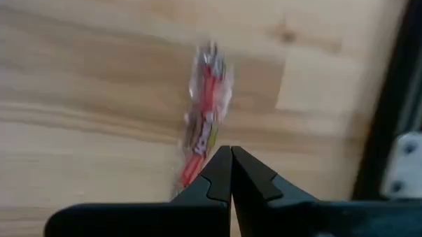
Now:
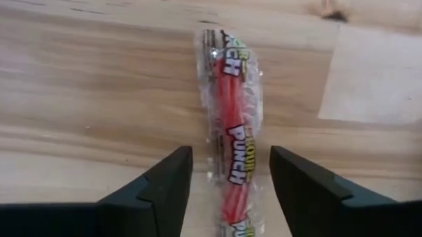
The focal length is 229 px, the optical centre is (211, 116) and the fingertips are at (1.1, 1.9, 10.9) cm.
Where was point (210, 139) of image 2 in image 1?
[188, 119]
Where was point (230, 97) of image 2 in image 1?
[209, 92]
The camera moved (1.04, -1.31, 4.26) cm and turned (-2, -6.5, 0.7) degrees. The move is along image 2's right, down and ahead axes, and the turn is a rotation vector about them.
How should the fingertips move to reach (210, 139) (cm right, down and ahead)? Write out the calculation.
Same point in image 1: (188, 119)
Lens distortion: small
Without the rotation = (188, 119) rotated by (2, 6.5, -0.7) degrees = (214, 111)
Disparity in y = 111 - 139 = -28 px
Pixels from centre = 111 - 116 = -5 px
Depth = (focal length · move down - pixels from centre · move ahead) / disparity = (229 · (-1.31) - (-5) · 4.26) / (-28) = (-299.99 - (-21.3)) / (-28) = -278.69 / (-28) = 10.0 cm
Right of the camera = (x - centre x) · depth / focal length = (210 - 211) · 10.0 / 229 = 0.0 cm
Down from the camera = (y - centre y) · depth / focal length = (139 - 116) · 10.0 / 229 = 1.0 cm
From the fingertips = (right, down, depth) - fingertips = (0.0, 1.0, 10.0) - (1.1, 1.9, 10.9) = (-1.1, -0.9, -0.9) cm
If I closed now, would that point be between the fingertips? maybe
